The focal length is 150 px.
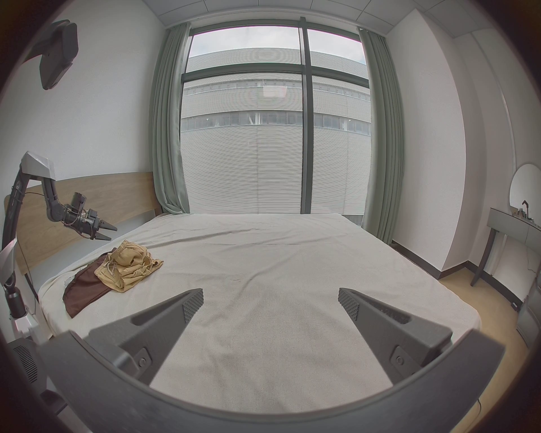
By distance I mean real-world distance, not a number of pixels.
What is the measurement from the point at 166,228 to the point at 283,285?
1014mm

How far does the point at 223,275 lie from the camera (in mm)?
547

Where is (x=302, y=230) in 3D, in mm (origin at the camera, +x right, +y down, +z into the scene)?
(233, 97, 1043)

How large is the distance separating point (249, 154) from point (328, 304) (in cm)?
144.5

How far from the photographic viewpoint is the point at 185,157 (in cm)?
138.4

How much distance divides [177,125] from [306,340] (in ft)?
6.160

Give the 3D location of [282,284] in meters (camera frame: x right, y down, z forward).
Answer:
(0.045, 0.248, 0.504)

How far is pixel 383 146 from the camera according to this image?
47.86 inches

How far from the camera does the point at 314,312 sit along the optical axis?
37.2 cm

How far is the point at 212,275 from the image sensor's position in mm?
545

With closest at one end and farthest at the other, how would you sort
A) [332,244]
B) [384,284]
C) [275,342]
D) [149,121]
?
[275,342], [384,284], [332,244], [149,121]

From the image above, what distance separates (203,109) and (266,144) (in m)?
0.814

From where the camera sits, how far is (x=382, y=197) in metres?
1.352

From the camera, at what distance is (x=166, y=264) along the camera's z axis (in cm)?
58.1

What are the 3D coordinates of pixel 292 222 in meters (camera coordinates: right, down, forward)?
(0.183, 0.049, 1.207)

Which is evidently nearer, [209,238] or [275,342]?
[275,342]

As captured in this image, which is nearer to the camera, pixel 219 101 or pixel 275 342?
pixel 275 342

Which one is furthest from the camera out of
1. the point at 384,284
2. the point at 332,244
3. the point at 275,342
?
the point at 332,244

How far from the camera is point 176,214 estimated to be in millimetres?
1400

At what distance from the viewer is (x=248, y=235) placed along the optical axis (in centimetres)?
94.5

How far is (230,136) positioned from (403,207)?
6.885 feet

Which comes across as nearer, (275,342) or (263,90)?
(275,342)

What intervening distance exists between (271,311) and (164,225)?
113.6cm
